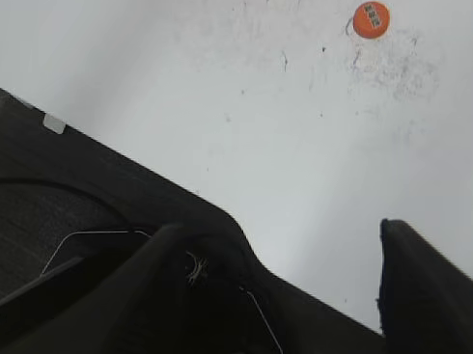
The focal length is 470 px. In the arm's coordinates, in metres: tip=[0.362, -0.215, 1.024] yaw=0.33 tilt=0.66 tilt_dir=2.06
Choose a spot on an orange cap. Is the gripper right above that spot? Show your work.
Orange cap: at (373, 16)
Going straight down, the gripper lands at: (316, 267)
Gap right in the image: about 0.051 m
Gap up in the image: about 0.202 m
Image right, in the arm's axes = (cos(yaw), sin(yaw)) = (cos(0.33), sin(0.33)) = (0.946, 0.324)
Image up, in the arm's axes = (-sin(yaw), cos(yaw)) = (-0.324, 0.946)
Move = gap right * image right + gap up * image up = 0.051 * (0.946, 0.324) + 0.202 * (-0.324, 0.946) = (-0.017, 0.208) m
Target = tip + move = (0.362, -0.215) + (-0.017, 0.208) = (0.345, -0.007) m
Distance to move = sqrt((-0.017)^2 + 0.208^2) = 0.209 m
Lined up (within 0.02 m)? 0.209 >= 0.02, so no
